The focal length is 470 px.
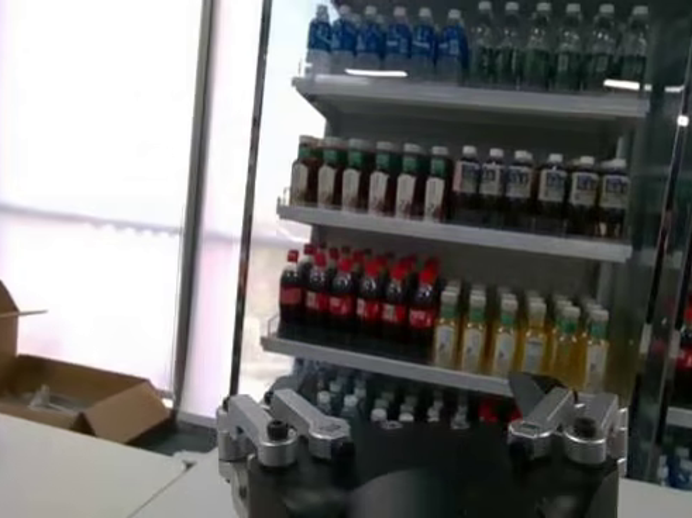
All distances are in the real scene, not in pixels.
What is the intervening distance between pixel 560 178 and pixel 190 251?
1539mm

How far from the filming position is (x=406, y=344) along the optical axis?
1.201m

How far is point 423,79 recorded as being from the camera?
120.7 cm

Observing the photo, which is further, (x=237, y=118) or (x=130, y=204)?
(x=130, y=204)

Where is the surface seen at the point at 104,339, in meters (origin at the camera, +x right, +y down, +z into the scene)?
(-1.126, 0.382, 2.281)

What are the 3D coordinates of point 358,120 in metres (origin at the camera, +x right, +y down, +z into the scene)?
(0.045, -0.453, 1.530)

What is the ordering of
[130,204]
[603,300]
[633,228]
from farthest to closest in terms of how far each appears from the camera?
[130,204] → [603,300] → [633,228]

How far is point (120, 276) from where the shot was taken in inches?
87.86

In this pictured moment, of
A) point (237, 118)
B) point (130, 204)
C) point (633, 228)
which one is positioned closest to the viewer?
point (633, 228)

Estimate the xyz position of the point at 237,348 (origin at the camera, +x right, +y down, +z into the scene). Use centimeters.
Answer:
(-27.2, 22.7, 120.7)

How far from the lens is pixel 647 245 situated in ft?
3.123

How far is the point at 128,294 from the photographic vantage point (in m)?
2.225

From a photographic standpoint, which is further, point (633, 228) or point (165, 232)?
point (165, 232)

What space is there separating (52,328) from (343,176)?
6.169 feet

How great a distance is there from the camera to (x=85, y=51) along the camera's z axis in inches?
86.48

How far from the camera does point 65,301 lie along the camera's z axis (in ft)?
7.649

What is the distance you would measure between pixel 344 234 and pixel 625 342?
88.7 centimetres

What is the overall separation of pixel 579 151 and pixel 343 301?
0.806m

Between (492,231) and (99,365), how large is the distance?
2021 millimetres

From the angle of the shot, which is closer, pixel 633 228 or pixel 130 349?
pixel 633 228

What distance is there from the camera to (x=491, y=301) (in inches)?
47.11

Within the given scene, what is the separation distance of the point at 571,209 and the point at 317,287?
2.209 ft

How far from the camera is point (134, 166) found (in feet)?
7.128
